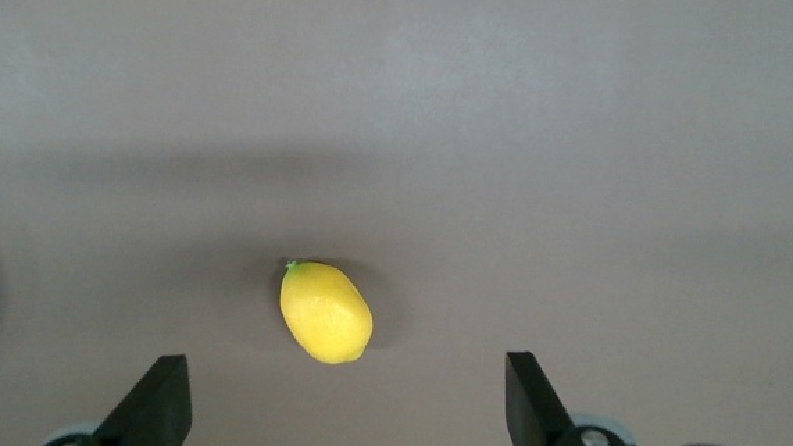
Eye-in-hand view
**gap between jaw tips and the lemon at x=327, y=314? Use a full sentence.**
Right now, the lemon at x=327, y=314 is 256 mm from the gripper tips.

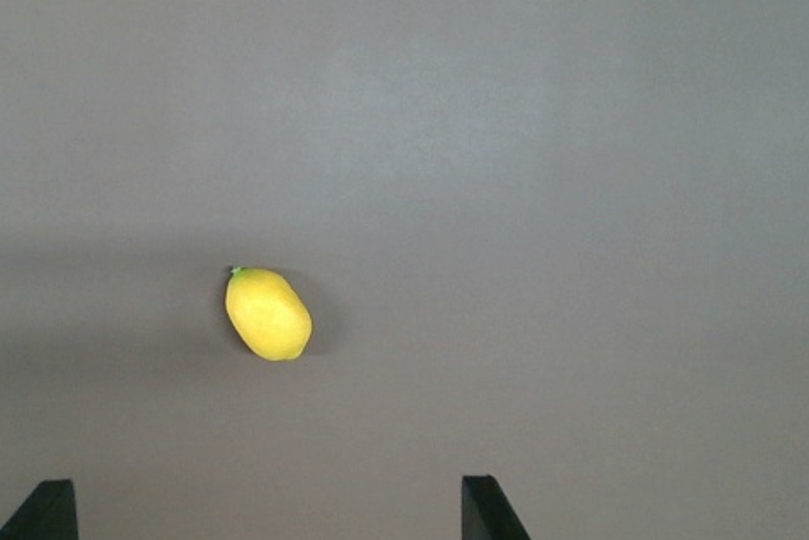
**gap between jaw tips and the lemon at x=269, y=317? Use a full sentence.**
Right now, the lemon at x=269, y=317 is 384 mm from the gripper tips.

